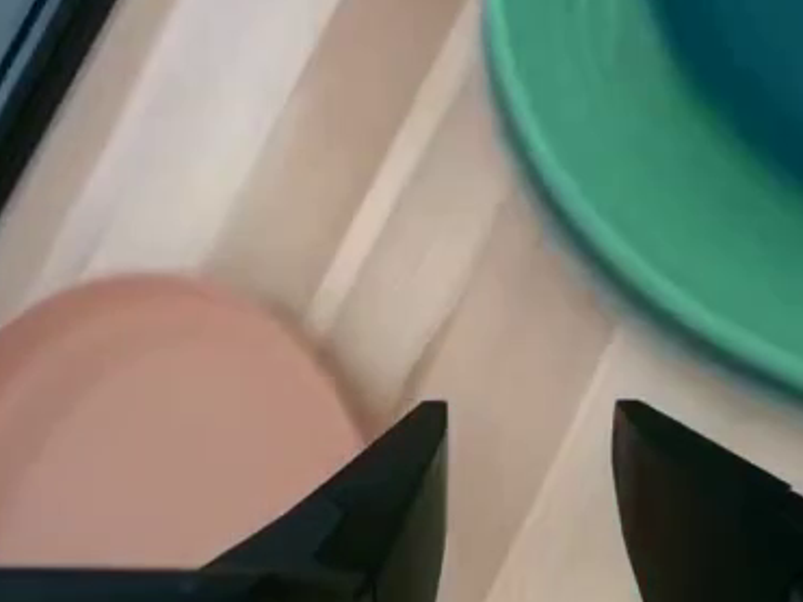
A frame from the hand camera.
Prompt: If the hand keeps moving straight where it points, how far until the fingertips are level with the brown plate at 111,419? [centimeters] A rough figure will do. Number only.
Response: 12

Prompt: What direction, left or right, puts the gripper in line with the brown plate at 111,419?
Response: left

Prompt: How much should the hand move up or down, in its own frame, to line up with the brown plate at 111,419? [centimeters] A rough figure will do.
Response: 6 down

